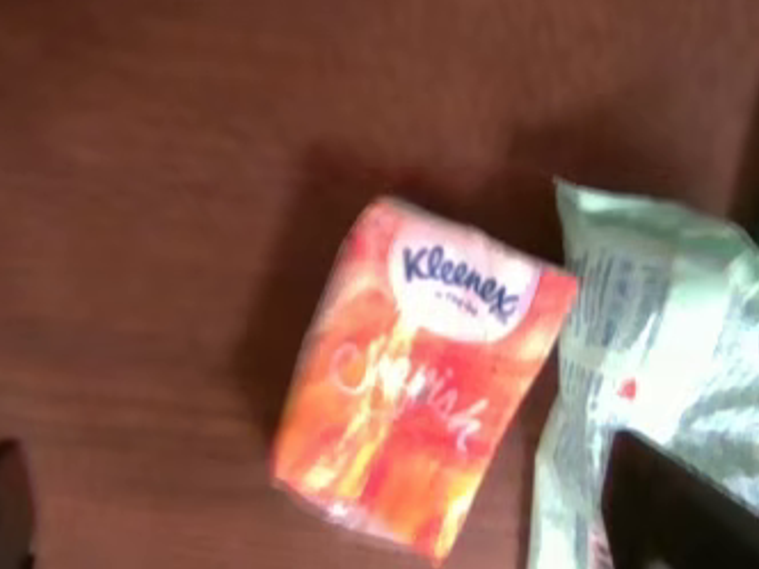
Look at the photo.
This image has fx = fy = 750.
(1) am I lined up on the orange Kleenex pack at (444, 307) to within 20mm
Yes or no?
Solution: No.
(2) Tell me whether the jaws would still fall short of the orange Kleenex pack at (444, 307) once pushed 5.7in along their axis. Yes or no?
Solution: No.
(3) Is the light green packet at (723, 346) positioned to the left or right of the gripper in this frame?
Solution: right
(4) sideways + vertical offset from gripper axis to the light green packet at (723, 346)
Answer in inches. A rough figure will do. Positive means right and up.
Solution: 4, -1
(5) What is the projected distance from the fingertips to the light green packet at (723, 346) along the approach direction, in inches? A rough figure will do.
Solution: 3
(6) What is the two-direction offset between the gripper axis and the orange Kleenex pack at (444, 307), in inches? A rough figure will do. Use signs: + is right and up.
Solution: 1, -1
